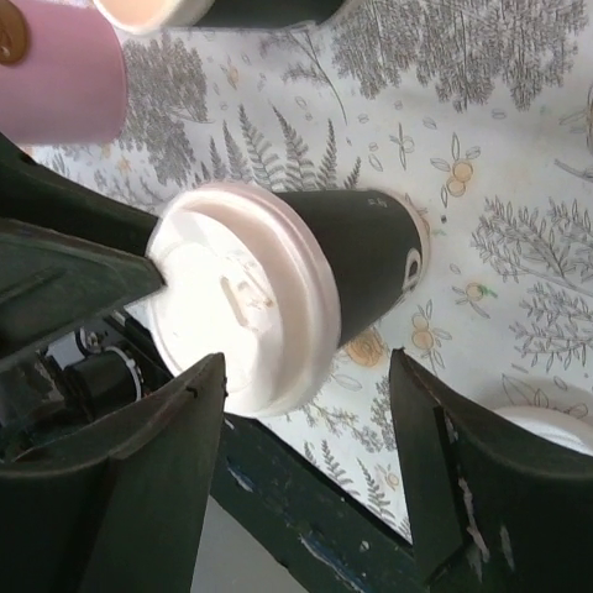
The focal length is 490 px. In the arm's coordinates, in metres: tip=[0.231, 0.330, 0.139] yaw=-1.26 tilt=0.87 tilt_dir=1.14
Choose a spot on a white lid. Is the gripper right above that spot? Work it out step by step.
White lid: pixel (551, 425)
Where the gripper would land: (475, 279)
Gap right in the image ≈ 0.049 m
Gap up in the image ≈ -0.054 m
Image right, in the arm's axes = (cos(yaw), sin(yaw)) = (cos(-1.26), sin(-1.26)) = (0.306, -0.952)
Image up, in the arm's axes = (-sin(yaw), cos(yaw)) = (0.952, 0.306)
Move = gap right · image right + gap up · image up = 0.049 · (0.306, -0.952) + (-0.054) · (0.952, 0.306) = (-0.036, -0.063) m
New position = tip + move = (0.231, 0.330) + (-0.036, -0.063) = (0.195, 0.267) m
Distance to move = √((-0.036)² + (-0.063)²) = 0.073 m
Lined up (within 0.02 m)? 0.073 ≥ 0.02, so no
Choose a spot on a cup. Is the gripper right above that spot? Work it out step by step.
Cup: pixel (277, 277)
Where the gripper would land: (475, 279)
Gap right in the image ≈ -0.014 m
Gap up in the image ≈ 0.025 m
Image right, in the arm's axes = (cos(yaw), sin(yaw)) = (cos(-1.26), sin(-1.26)) = (0.306, -0.952)
Image up, in the arm's axes = (-sin(yaw), cos(yaw)) = (0.952, 0.306)
Move = gap right · image right + gap up · image up = -0.014 · (0.306, -0.952) + 0.025 · (0.952, 0.306) = (0.020, 0.021) m
New position = tip + move = (0.231, 0.330) + (0.020, 0.021) = (0.251, 0.351) m
Distance to move = √(0.020² + 0.021²) = 0.029 m
Lined up (within 0.02 m)? 0.029 ≥ 0.02, so no
